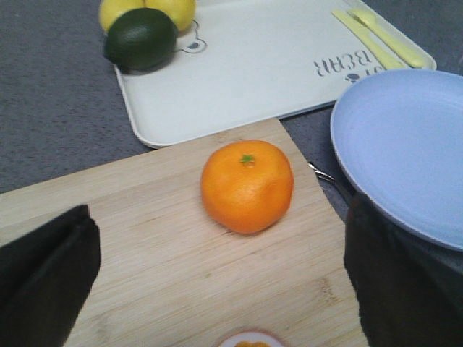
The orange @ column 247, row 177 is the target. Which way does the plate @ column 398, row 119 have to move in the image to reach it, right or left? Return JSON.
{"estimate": "left"}
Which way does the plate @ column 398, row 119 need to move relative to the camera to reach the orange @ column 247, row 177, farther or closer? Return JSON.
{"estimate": "closer"}
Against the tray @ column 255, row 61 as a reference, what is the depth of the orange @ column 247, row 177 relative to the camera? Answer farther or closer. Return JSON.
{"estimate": "closer"}
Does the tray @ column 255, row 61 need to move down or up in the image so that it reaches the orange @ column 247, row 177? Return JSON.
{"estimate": "down"}
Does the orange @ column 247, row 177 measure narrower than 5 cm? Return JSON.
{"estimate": false}
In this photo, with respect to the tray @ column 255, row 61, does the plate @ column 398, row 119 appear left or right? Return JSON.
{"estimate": "right"}
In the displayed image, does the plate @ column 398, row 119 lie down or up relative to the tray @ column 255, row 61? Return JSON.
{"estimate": "down"}
